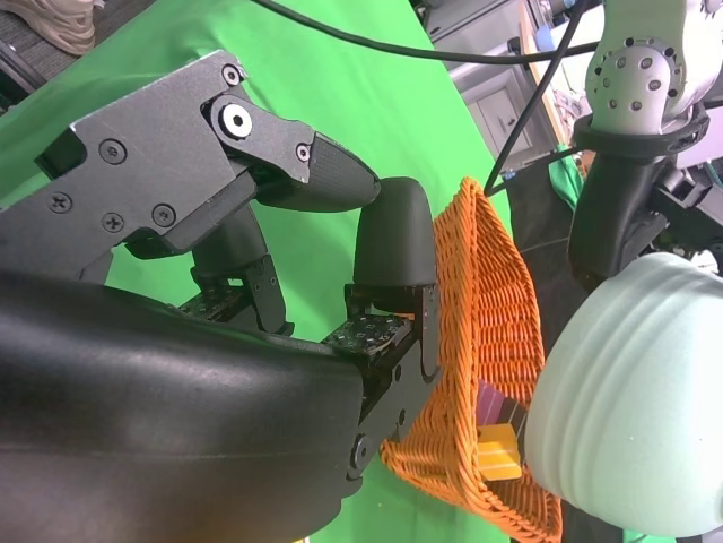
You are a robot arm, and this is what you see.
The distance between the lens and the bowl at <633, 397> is 22.9 cm.
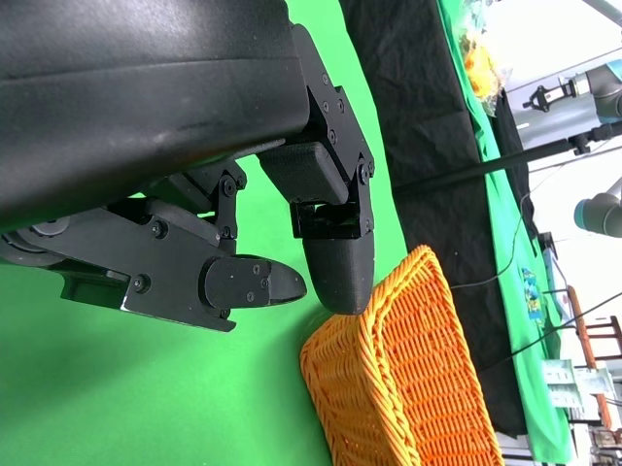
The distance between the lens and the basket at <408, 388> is 39.8 cm.
